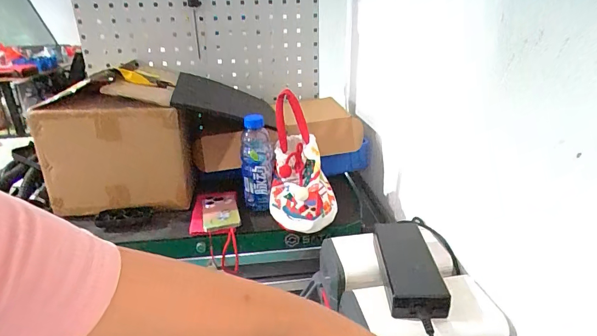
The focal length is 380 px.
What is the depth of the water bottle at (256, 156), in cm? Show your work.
Edge pixels: (256, 113), (256, 211)
Actual span: about 20.8 cm
Span in the image = 211 - 113 = 98 px
Distance from the camera = focal length * actual span / span in the image = 380 * 20.8 / 98 = 80.7 cm
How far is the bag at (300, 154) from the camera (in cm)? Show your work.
Edge pixels: (277, 96), (322, 229)
Actual span: about 29.1 cm
Span in the image = sqrt((322 - 277)^2 + (229 - 96)^2) = 140 px
Distance from the camera = focal length * actual span / span in the image = 380 * 29.1 / 140 = 79.0 cm
